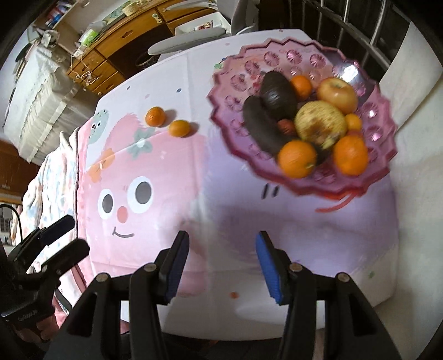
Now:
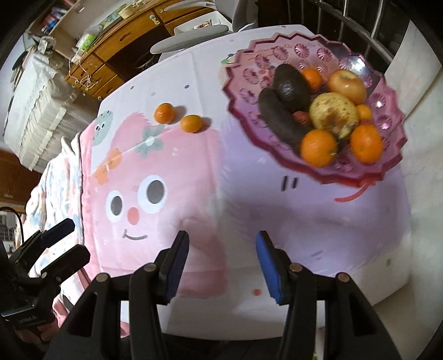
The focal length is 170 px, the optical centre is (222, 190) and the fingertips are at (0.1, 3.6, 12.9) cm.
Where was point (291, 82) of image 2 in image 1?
[277, 90]
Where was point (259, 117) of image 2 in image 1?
[242, 125]
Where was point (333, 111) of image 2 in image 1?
[317, 121]
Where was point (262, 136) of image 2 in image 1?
[241, 146]
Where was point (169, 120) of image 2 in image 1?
[160, 124]
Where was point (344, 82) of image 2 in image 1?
[334, 90]
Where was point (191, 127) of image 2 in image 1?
[178, 132]
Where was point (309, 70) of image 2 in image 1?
[299, 77]
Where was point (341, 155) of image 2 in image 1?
[325, 165]
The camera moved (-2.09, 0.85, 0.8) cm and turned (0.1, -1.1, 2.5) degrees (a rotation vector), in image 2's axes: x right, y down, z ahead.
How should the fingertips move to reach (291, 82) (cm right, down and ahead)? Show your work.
Same point in image 1: (277, 90)
Lens distortion: too large to triangulate
Depth ≈ 18.2 cm
Right of the camera ≈ 9.4 cm
Down from the camera ≈ -14.8 cm
From the fingertips = (right, down, depth) - fingertips = (9.4, -14.8, 18.2) - (0.1, 3.6, 12.9) = (9.3, -18.4, 5.3) cm
If I closed now, would that point be between the fingertips? no
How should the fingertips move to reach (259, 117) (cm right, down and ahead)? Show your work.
Same point in image 1: (242, 125)
Lens distortion: too large to triangulate
Depth ≈ 20.0 cm
Right of the camera ≈ 4.7 cm
Down from the camera ≈ -9.4 cm
From the fingertips = (right, down, depth) - fingertips = (4.7, -9.4, 20.0) - (0.1, 3.6, 12.9) = (4.6, -13.0, 7.1) cm
If I closed now, would that point be between the fingertips? no
